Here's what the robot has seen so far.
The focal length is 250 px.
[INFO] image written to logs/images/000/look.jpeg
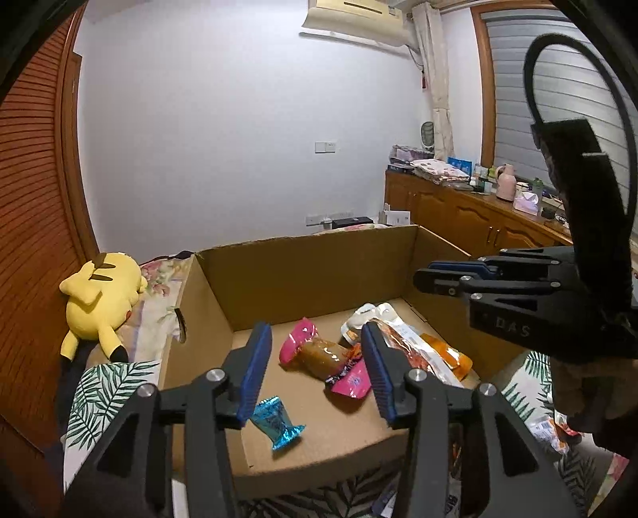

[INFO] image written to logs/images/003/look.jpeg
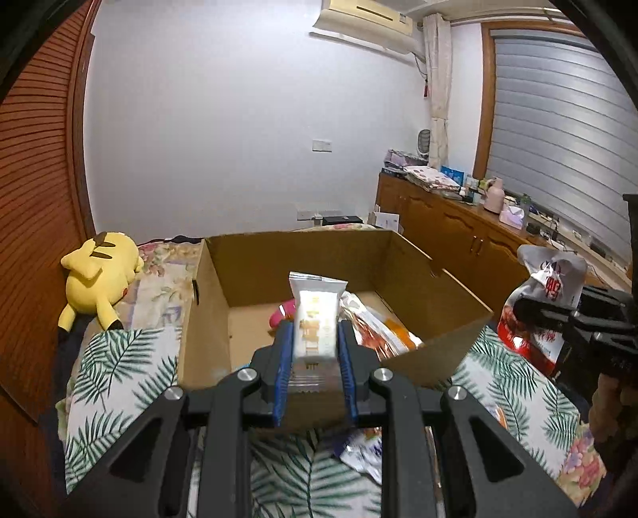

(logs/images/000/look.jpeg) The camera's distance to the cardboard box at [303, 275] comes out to 30.6 cm.
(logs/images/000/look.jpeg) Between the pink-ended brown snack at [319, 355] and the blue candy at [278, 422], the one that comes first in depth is the blue candy.
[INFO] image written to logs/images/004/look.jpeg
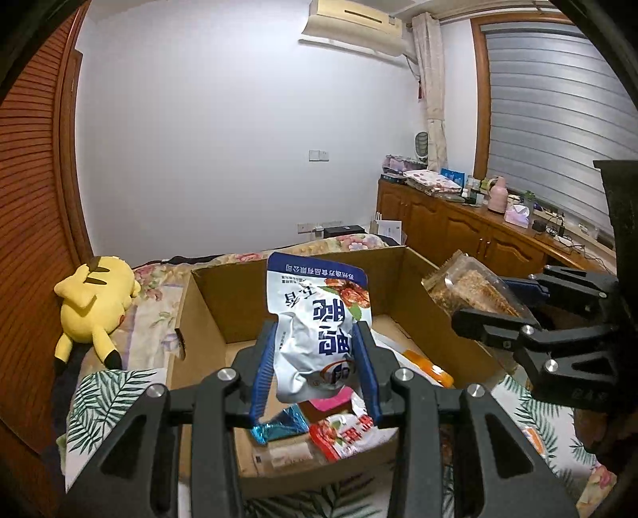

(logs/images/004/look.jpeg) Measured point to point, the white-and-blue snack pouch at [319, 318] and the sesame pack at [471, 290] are 9.6 cm apart.
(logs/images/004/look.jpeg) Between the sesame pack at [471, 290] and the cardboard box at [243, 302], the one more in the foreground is the sesame pack.
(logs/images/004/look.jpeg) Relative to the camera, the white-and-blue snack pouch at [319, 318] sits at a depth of 12.4 cm.
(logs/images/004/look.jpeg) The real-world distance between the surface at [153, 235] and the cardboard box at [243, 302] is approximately 174.3 cm.
